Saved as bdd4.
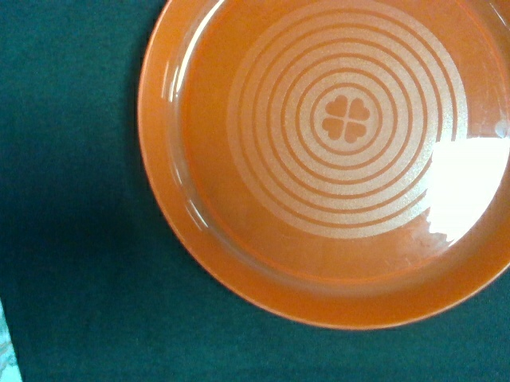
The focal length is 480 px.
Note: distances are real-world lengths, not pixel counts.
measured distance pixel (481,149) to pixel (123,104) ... 16.9 centimeters
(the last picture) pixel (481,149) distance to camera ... 22.8 centimeters
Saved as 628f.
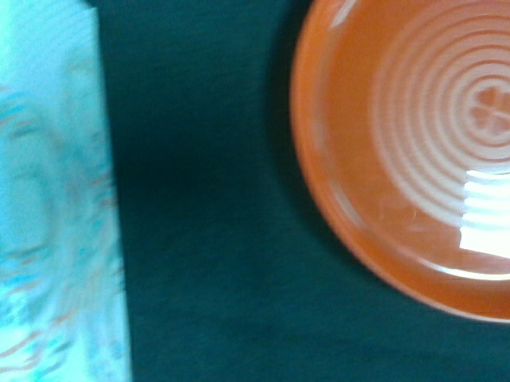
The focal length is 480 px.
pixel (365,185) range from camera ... 22.5 centimeters
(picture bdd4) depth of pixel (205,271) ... 23.1 centimeters
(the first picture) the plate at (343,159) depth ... 22.8 centimeters
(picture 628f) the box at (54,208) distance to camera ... 16.1 centimeters
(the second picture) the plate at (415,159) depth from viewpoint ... 22.5 centimeters
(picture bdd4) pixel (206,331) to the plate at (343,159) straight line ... 10.4 centimeters
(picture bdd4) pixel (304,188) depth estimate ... 22.9 centimeters
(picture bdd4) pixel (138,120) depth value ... 21.2 centimeters
